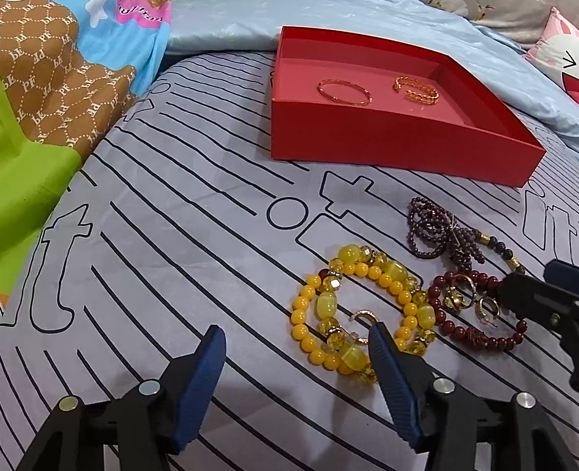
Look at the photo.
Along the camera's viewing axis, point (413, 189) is 203 millimetres out.
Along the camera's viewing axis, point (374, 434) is 108 millimetres out.
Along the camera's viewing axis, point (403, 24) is 479 millimetres out.
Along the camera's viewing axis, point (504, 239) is 181 millimetres out.
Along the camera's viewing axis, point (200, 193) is 188 millimetres out.
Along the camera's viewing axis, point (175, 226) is 170 millimetres out.
